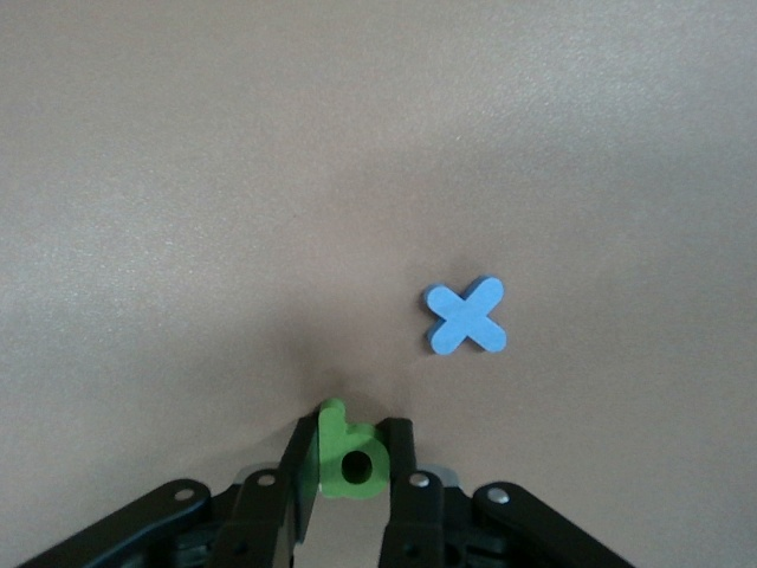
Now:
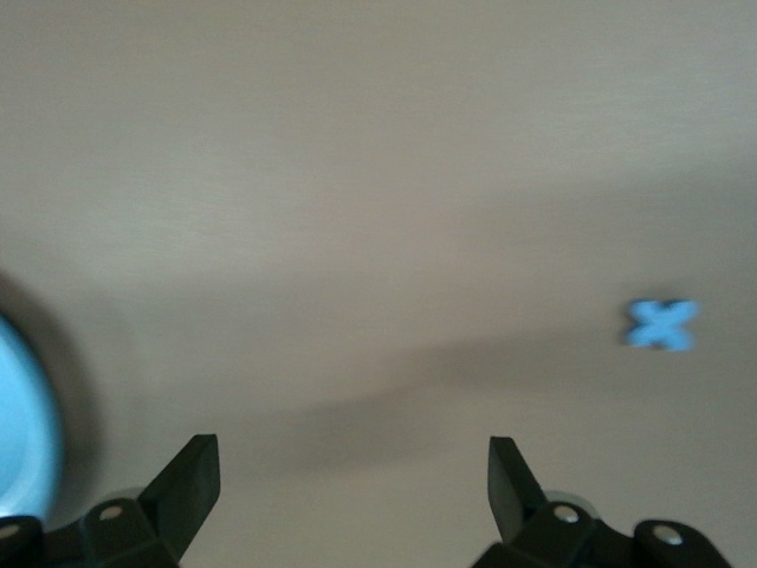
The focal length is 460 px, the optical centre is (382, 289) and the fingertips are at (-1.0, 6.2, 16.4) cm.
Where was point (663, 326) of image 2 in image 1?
[470, 318]
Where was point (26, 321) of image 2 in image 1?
out of view
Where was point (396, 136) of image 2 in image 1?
out of view
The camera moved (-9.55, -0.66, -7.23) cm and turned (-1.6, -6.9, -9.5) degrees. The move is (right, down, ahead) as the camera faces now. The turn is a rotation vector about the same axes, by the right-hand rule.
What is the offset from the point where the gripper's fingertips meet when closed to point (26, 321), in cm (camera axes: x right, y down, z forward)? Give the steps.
In image 1: out of view, so can't triangulate
Estimated depth ≈ 25.9 cm
Right of the camera ≈ -20.3 cm
Down from the camera ≈ 1.8 cm
From the fingertips = (right, down, depth) - fingertips = (-20.3, 1.8, 25.9) - (-1.0, 6.2, 16.4) = (-19.3, -4.4, 9.5) cm
Would the fingertips close on that exact spot? no
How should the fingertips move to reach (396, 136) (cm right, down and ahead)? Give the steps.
In image 1: out of view, so can't triangulate
Estimated depth ≈ 22.0 cm
Right of the camera = (x - centre x) × depth / focal length = (396 - 382) × 22.0 / 460 = 0.7 cm
Down from the camera = (y - centre y) × depth / focal length = (136 - 289) × 22.0 / 460 = -7.3 cm
From the fingertips = (right, down, depth) - fingertips = (0.7, -7.3, 22.0) - (-1.0, 6.2, 16.4) = (1.7, -13.5, 5.6) cm
Would the fingertips close on that exact spot? no
